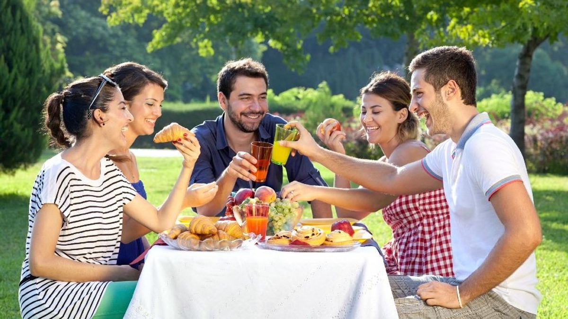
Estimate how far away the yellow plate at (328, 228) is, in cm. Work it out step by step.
Edge pixels: (314, 226), (363, 226)
True size: about 25.0 cm
Size in pixels = 363 - 314 = 49 px
Focal length: about 760 px
Depth = focal length * true size / size in pixels = 760 * 25.0 / 49 = 387.8 cm
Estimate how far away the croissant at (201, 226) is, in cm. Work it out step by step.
Edge pixels: (188, 228), (217, 229)
True size: about 12.3 cm
Size in pixels = sqrt((217 - 188)^2 + (229 - 228)^2) = 29 px
Depth = focal length * true size / size in pixels = 760 * 12.3 / 29 = 322.3 cm
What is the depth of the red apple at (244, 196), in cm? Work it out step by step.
Edge pixels: (234, 202), (254, 191)
True size: about 11.4 cm
Size in pixels = sqrt((254 - 234)^2 + (202 - 191)^2) = 23 px
Depth = focal length * true size / size in pixels = 760 * 11.4 / 23 = 376.7 cm
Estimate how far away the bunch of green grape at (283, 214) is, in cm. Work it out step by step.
Edge pixels: (278, 197), (278, 232)
True size: about 17.0 cm
Size in pixels = 232 - 197 = 35 px
Depth = focal length * true size / size in pixels = 760 * 17.0 / 35 = 369.1 cm
